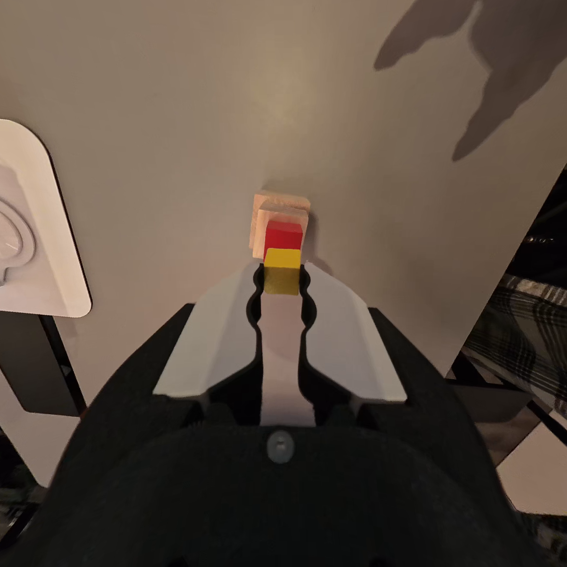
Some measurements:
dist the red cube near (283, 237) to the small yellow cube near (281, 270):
1.6 inches
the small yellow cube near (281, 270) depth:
5.0 inches
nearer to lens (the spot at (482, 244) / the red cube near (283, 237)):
The red cube near (283, 237)
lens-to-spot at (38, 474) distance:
20.3 inches
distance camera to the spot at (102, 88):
8.6 inches
